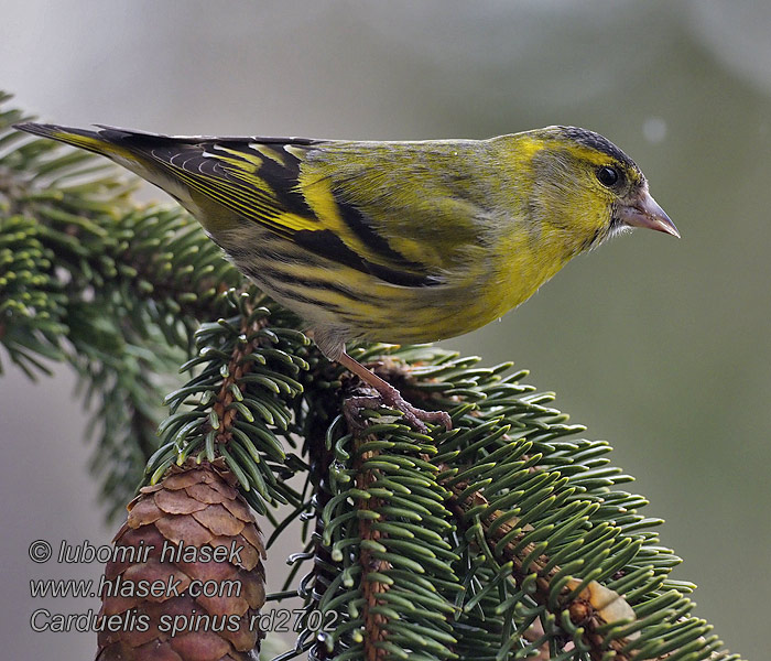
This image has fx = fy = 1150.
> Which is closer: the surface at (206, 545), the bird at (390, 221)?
the surface at (206, 545)
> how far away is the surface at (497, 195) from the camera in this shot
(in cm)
21.2 cm
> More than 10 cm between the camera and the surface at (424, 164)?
yes
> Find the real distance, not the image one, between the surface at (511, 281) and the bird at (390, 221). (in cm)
2.4 cm
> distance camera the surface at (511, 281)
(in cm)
20.1 cm
